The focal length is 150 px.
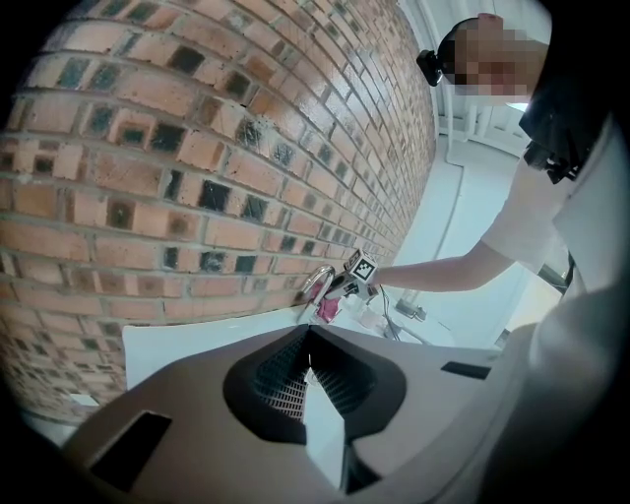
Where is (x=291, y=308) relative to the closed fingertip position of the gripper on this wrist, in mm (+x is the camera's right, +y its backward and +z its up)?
(-84, -404, -160)

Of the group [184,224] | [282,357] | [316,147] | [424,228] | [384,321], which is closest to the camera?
[282,357]

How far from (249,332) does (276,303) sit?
120mm

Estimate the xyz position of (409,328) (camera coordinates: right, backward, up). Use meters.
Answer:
(0.699, -0.885, -0.566)

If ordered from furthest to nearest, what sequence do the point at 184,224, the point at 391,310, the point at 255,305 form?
the point at 391,310 > the point at 255,305 > the point at 184,224

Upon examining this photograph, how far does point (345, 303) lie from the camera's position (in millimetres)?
791

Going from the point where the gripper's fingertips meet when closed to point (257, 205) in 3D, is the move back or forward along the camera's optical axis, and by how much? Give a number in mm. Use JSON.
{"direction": "forward", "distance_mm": 163}

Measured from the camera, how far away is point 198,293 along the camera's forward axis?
258mm

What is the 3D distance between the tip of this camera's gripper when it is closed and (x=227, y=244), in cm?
24.1

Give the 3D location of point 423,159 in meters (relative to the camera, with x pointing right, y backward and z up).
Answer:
(0.906, -0.936, 0.737)

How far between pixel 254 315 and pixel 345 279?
0.30m

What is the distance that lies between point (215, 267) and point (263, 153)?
0.24 metres

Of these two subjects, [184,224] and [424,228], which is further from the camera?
[424,228]

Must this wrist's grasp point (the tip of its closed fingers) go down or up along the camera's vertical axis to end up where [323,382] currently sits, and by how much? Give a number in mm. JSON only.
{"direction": "down", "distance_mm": 39}

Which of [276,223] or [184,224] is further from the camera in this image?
[276,223]

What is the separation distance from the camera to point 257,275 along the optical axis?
348 millimetres

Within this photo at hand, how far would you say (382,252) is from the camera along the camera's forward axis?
1.03m

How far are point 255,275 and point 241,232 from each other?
117 millimetres

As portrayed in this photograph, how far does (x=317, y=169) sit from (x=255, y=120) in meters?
0.17

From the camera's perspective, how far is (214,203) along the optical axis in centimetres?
21.6

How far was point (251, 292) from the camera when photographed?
35.9 centimetres

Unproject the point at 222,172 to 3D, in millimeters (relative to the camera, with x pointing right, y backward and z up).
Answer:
(-146, -204, 126)

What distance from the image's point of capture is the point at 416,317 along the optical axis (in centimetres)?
107.0

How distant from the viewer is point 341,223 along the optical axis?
49.5 cm

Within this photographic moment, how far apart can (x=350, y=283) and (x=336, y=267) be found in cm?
17.3

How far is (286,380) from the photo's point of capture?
0.240 feet
